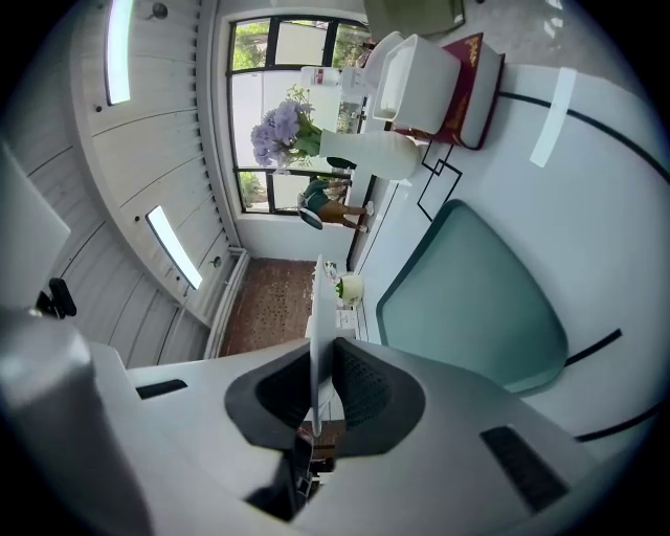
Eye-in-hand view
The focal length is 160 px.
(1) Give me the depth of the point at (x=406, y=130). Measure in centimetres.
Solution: 23.5 centimetres or so.
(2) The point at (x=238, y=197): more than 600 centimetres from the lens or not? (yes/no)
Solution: no
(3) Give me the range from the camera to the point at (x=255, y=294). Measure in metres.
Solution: 3.135 metres or so.
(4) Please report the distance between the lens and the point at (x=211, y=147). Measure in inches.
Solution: Approximately 68.8 inches.
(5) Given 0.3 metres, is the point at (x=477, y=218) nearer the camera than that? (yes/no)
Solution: yes
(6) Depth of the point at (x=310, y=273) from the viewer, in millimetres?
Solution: Its depth is about 3692 millimetres.
